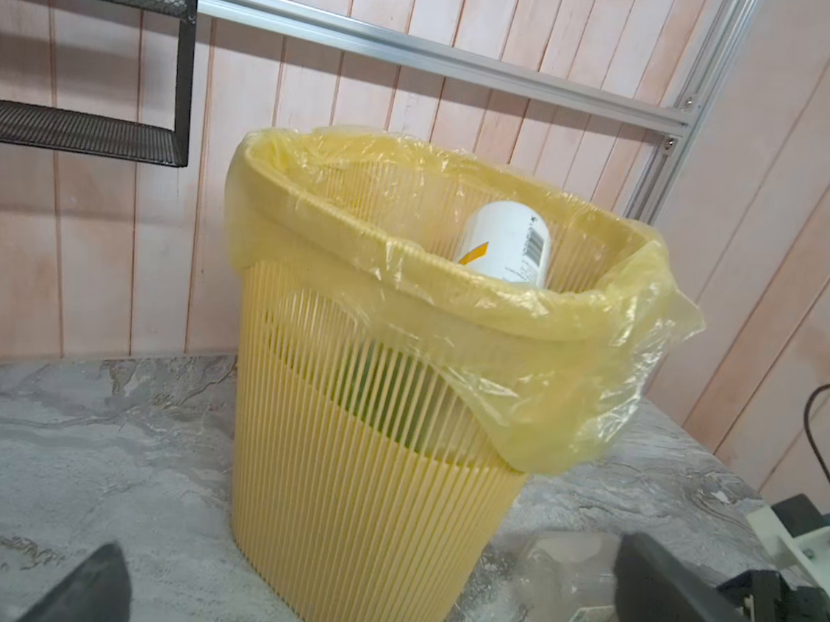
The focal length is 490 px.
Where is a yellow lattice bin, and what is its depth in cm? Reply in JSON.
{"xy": [428, 383], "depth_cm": 23.9}
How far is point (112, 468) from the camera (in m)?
0.439
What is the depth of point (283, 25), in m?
0.483
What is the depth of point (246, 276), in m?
0.305
